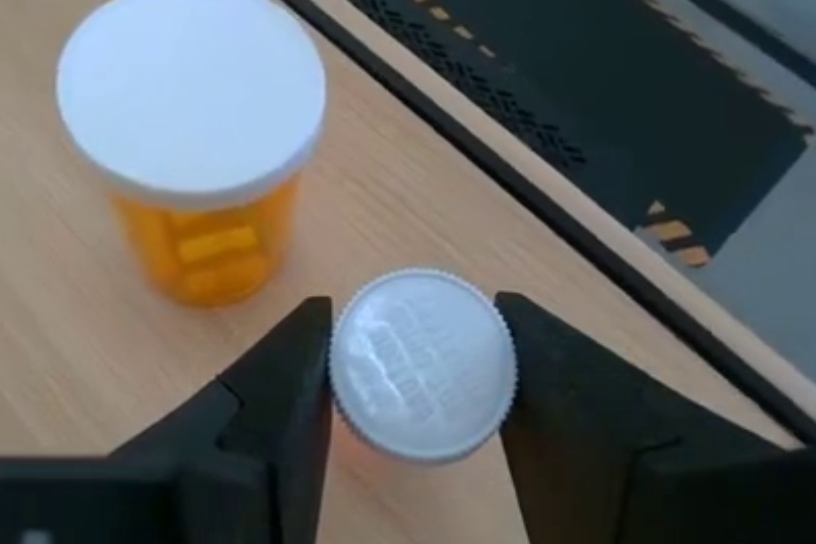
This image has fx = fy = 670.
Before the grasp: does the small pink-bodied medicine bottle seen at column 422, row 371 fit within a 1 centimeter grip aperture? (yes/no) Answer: no
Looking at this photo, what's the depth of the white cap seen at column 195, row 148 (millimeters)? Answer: 106 millimeters
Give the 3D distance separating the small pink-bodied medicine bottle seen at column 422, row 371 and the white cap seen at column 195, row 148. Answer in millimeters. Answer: 50 millimeters
